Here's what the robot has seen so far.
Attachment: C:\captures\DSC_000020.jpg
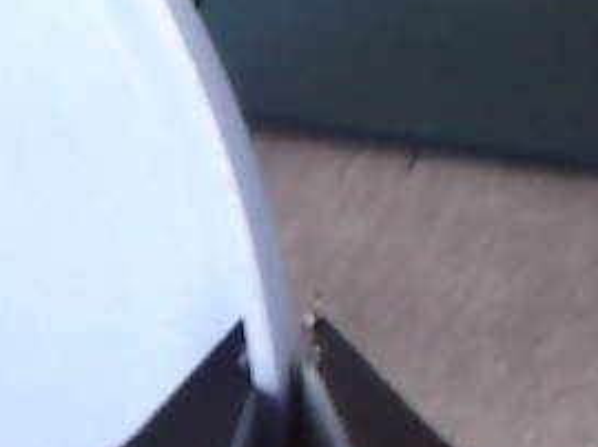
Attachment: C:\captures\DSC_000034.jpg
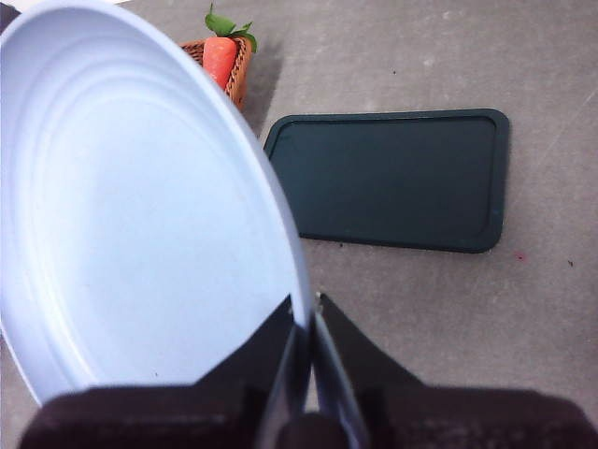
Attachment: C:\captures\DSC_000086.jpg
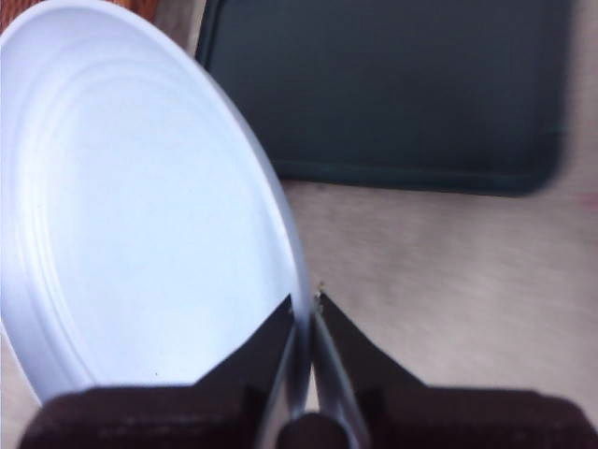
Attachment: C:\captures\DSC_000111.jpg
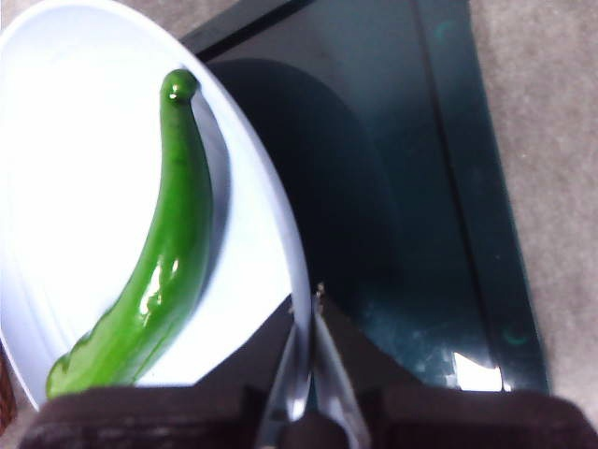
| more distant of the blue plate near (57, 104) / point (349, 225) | blue plate near (57, 104) |
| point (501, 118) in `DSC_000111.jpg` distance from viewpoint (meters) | 0.119 |
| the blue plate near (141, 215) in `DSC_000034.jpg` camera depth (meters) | 0.179 |
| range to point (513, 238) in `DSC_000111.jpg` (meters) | 0.117 |
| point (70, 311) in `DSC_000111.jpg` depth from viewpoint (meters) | 0.212 |
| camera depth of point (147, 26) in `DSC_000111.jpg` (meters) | 0.127 |
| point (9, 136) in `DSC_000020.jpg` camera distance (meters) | 0.172 |
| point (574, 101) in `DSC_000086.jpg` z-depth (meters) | 0.243 |
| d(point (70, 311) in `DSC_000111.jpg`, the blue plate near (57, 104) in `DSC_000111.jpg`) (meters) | 0.101 |
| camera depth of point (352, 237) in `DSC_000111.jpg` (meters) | 0.144 |
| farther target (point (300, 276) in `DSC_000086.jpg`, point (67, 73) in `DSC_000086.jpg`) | point (67, 73) in `DSC_000086.jpg` |
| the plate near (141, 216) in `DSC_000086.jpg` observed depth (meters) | 0.187 |
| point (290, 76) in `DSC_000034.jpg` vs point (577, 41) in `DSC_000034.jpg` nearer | point (577, 41) in `DSC_000034.jpg` |
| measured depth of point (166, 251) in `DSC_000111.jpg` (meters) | 0.138 |
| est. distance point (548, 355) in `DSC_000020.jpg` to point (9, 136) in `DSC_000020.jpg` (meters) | 0.217 |
